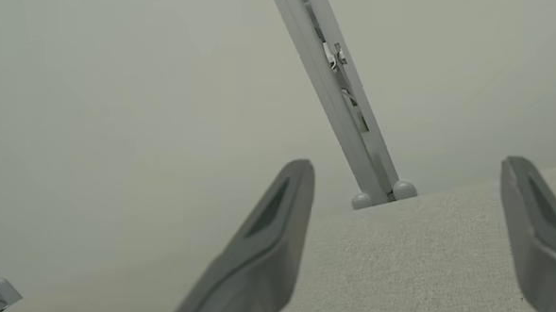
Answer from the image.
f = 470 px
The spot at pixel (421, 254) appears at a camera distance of 14.8 inches.
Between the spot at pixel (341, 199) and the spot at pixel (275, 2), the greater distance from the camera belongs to the spot at pixel (341, 199).
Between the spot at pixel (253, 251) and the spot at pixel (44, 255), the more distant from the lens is the spot at pixel (44, 255).
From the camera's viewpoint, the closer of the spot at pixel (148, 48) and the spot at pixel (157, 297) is the spot at pixel (157, 297).
